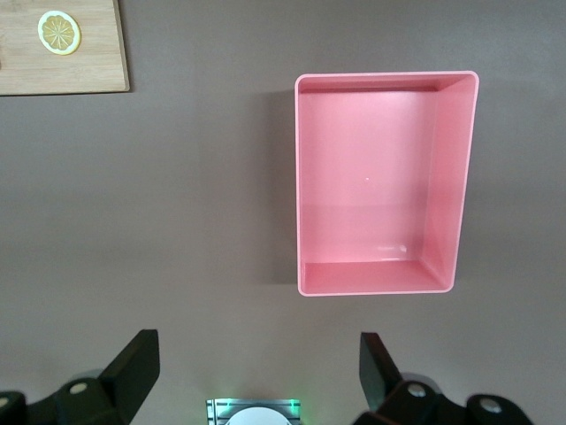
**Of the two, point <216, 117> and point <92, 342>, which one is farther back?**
Point <92, 342> is more distant.

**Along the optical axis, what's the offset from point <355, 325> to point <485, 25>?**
Roughly -14.8 centimetres.

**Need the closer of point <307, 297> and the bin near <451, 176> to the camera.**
The bin near <451, 176> is nearer the lens.

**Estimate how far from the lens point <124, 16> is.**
About 50.8 centimetres.

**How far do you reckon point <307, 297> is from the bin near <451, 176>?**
About 32.5 centimetres apart.

